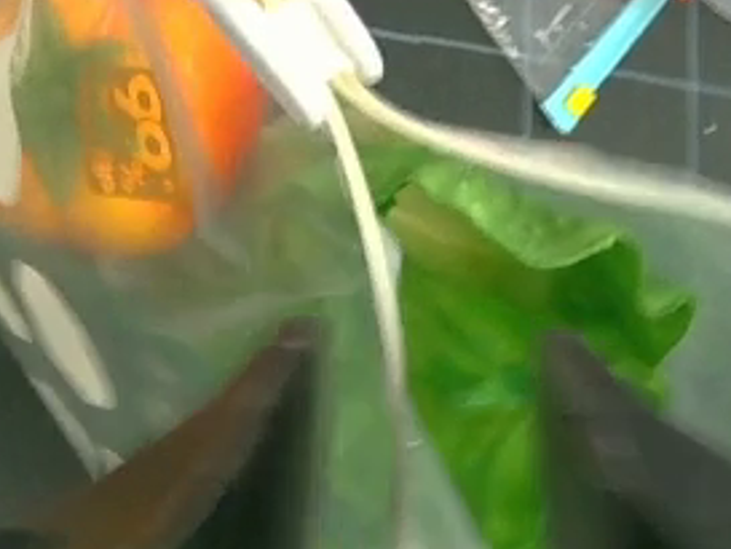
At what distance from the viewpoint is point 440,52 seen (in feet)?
1.362

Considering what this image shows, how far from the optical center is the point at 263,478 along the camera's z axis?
0.322 ft

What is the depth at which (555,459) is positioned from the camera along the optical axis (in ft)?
0.380

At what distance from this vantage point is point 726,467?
90 millimetres

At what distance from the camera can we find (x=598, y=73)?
17.84 inches

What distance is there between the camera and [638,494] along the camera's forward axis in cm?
8.4

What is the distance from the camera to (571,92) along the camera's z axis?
446 mm

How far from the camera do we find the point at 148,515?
0.272 feet
